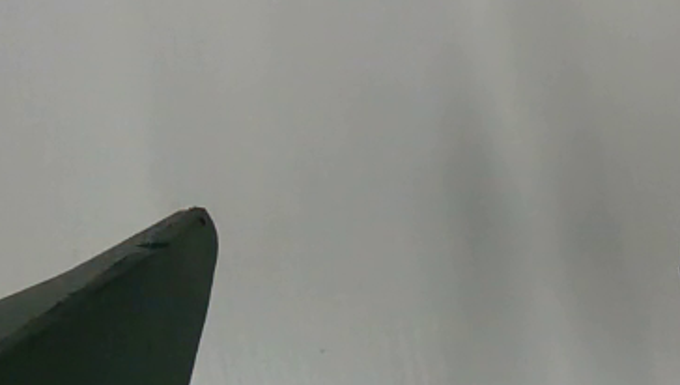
Out of pixel [40, 90] and pixel [152, 356], which one is the farther away?
=> pixel [40, 90]
Out of pixel [538, 384] and pixel [86, 105], which one is the farther away?
=> pixel [86, 105]
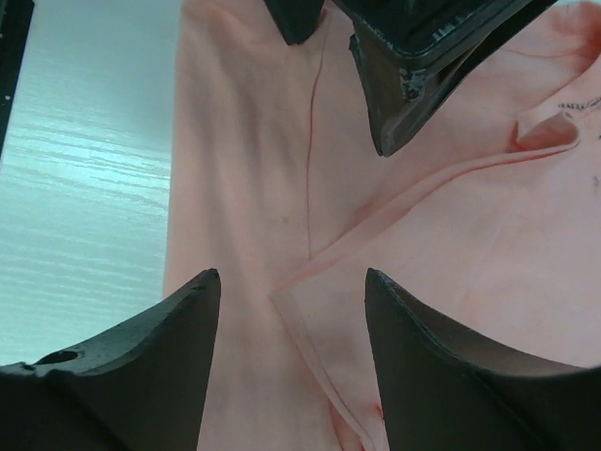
Out of pixel [452, 325] and pixel [367, 217], which one is the farther away?
=> pixel [367, 217]
Out of pixel [99, 262] and pixel [205, 370], which one is the farther away?
=> pixel [99, 262]
